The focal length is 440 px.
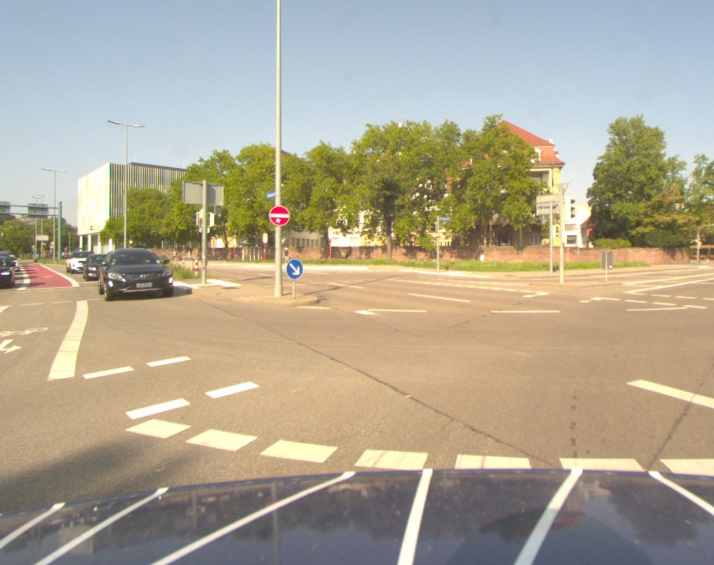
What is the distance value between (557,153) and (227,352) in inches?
2778

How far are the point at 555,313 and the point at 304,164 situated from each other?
180 ft

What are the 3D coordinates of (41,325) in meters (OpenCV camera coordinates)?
(-7.28, 0.95, 12.00)

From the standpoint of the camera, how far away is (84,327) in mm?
11494

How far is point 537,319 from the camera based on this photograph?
29.4 feet

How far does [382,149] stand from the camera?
2483 inches

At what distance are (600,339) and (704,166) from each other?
2606 inches

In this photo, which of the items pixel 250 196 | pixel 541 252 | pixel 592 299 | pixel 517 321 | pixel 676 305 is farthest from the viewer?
pixel 250 196

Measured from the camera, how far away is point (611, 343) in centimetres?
683

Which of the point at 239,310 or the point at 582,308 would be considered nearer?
the point at 582,308

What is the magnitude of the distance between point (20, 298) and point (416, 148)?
142 ft

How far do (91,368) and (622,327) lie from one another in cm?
901

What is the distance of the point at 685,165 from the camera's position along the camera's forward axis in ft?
184

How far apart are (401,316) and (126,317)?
725cm

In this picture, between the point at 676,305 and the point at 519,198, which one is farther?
the point at 519,198

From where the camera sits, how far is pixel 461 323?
9.19 meters

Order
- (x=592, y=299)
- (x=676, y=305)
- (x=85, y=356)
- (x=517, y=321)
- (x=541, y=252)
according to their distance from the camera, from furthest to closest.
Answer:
1. (x=541, y=252)
2. (x=592, y=299)
3. (x=676, y=305)
4. (x=517, y=321)
5. (x=85, y=356)

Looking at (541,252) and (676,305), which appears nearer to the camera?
(676,305)

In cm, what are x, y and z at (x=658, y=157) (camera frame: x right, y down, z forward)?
(4301, -1764, 5547)

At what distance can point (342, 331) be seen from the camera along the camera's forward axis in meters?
9.02

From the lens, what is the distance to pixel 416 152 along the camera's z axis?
5283 centimetres

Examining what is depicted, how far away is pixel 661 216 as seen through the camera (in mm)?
52927

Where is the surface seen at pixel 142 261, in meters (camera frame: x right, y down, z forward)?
(-7.52, -0.85, 17.53)
